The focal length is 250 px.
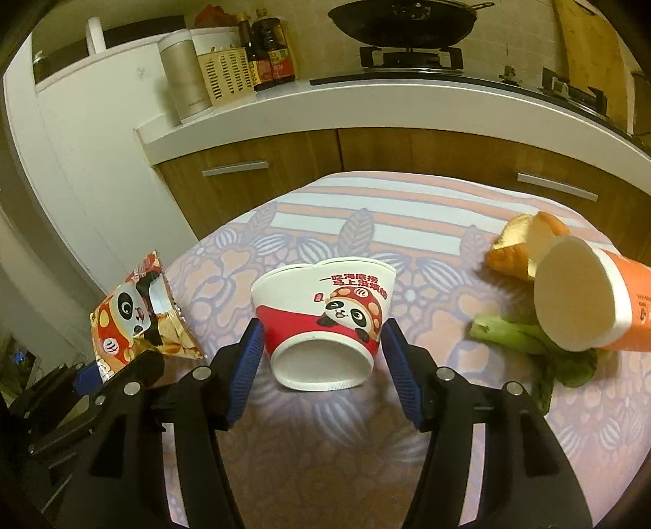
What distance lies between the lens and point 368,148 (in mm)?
280

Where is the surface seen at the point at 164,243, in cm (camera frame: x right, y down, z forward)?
(-36.1, -4.9, 48.3)

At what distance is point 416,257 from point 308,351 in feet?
0.367

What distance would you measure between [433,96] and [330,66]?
2.101 ft

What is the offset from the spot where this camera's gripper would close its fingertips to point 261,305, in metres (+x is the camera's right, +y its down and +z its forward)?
(-0.037, -0.014, 0.007)

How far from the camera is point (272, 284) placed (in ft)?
0.466

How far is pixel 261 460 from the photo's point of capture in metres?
0.102

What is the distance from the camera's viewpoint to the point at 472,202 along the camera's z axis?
203 millimetres

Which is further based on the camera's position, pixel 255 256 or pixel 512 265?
pixel 255 256

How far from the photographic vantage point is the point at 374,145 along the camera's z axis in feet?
0.899

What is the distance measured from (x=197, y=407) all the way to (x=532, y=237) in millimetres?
226

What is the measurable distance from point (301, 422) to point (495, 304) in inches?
5.57

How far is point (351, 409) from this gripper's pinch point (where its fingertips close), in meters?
0.044

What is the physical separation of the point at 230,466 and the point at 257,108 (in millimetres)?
359

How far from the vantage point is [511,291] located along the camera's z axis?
14.1 centimetres

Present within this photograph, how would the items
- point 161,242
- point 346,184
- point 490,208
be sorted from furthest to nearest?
point 161,242 > point 346,184 > point 490,208

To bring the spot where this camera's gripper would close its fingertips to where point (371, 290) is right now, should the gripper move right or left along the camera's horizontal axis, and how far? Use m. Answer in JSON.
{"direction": "right", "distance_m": 0.024}

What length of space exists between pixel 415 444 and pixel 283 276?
0.391 feet

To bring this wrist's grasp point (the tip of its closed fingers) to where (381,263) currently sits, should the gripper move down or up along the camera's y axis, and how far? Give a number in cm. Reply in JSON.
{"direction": "up", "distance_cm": 3.8}

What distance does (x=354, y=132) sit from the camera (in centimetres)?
26.9

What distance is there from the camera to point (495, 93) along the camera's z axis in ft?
0.546

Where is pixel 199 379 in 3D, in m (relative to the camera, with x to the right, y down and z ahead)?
(-0.041, 0.038, 0.069)

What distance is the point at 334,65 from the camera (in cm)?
61.9

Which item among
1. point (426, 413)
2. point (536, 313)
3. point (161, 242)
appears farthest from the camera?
point (161, 242)

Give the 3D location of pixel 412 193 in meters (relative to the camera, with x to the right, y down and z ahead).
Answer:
(0.085, -0.069, 0.225)

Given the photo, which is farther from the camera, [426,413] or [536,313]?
[536,313]

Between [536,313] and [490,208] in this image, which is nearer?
[536,313]
